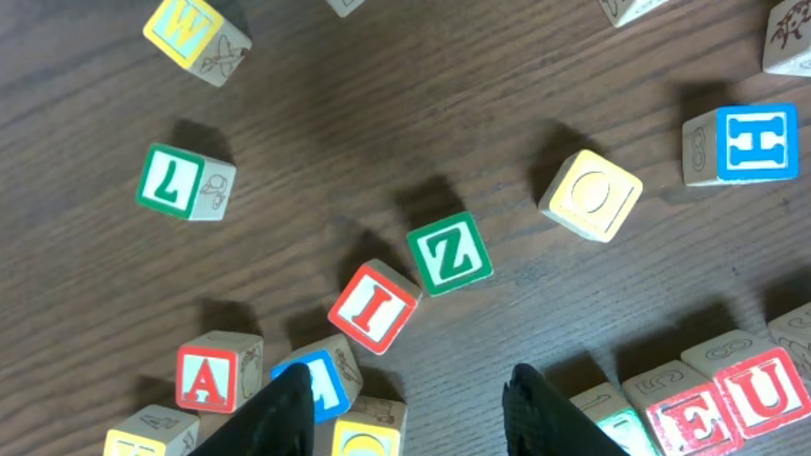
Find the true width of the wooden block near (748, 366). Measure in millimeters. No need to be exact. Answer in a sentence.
The breadth of the wooden block near (748, 366) is about 30 mm.
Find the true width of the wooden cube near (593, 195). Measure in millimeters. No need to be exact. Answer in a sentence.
The breadth of the wooden cube near (593, 195) is about 33 mm.
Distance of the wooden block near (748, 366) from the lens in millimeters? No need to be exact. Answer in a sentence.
The camera sees the wooden block near (748, 366) at a depth of 187 mm.
